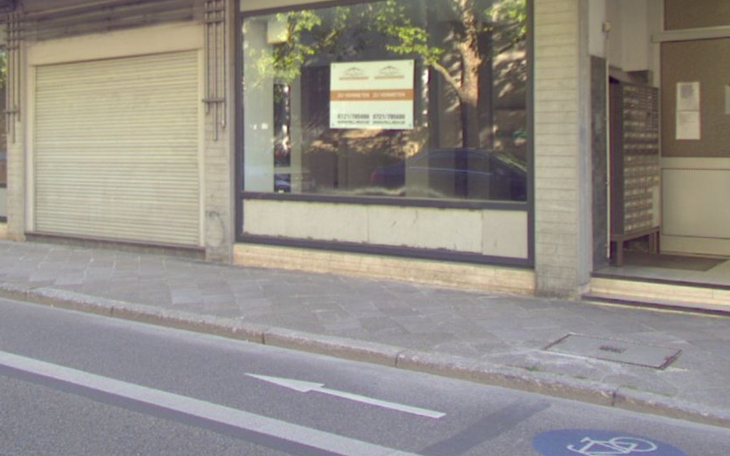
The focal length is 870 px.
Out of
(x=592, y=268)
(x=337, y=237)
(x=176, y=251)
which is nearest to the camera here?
(x=592, y=268)

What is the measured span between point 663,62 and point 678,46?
0.74 ft

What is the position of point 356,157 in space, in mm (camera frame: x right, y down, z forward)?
(-246, -1610, 20700)

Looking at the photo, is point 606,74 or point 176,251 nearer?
point 606,74

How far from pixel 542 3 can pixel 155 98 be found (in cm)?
477

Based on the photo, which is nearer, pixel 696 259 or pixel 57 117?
pixel 696 259

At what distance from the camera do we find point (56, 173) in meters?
12.0

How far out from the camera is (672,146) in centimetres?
1031

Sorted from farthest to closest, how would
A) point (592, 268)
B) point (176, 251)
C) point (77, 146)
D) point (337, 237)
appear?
1. point (77, 146)
2. point (176, 251)
3. point (337, 237)
4. point (592, 268)

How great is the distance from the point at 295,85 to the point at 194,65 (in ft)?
5.89

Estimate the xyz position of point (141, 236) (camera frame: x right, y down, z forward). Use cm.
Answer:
(-292, 14, 1118)

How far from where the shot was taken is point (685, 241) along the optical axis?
1032 centimetres

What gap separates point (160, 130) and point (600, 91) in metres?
5.29

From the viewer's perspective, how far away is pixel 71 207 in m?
11.9

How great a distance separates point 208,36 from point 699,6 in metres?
5.37

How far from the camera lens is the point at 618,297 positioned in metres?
8.41

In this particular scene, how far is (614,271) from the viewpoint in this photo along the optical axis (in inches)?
341

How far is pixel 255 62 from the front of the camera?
10454mm

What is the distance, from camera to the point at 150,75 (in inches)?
431

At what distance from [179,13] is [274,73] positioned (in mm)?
1411

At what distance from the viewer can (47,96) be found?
12047 mm

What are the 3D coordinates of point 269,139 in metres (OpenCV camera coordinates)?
(-1.19, -1.05, 10.75)

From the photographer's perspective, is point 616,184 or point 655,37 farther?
point 655,37
